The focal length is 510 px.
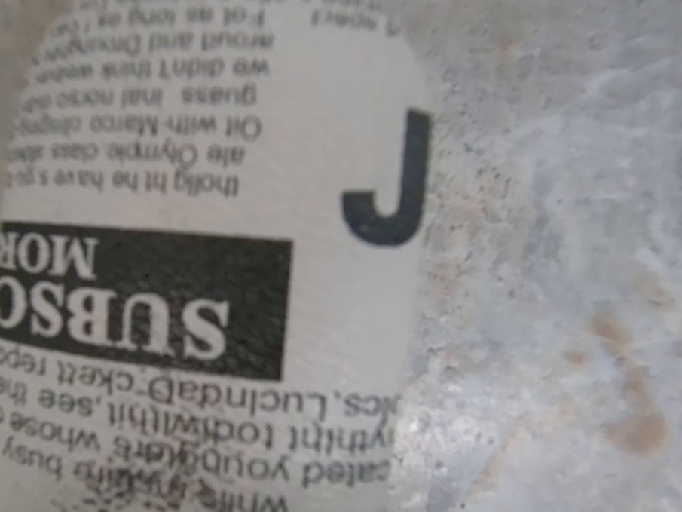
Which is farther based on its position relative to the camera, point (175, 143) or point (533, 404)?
point (533, 404)

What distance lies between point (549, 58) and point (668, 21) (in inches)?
0.81

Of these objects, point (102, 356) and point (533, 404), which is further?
point (533, 404)

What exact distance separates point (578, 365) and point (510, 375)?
0.043 ft

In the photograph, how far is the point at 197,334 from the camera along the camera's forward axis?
0.061m

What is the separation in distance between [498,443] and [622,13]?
7.5 cm

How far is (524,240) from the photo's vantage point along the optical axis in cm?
10.9

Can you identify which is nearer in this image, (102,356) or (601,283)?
(102,356)

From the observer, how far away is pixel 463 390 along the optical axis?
0.354 feet

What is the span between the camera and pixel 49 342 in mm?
61

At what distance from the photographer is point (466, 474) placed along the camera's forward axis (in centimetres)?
10.9

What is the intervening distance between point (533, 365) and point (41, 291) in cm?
9.2

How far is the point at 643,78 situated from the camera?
0.113 meters

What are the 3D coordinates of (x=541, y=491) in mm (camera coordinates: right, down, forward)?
(39, 45, 113)

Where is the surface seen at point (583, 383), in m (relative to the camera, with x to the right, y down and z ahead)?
(0.045, 0.024, 0.114)

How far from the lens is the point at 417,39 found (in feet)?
0.334

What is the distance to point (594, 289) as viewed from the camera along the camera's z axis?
11.3 centimetres
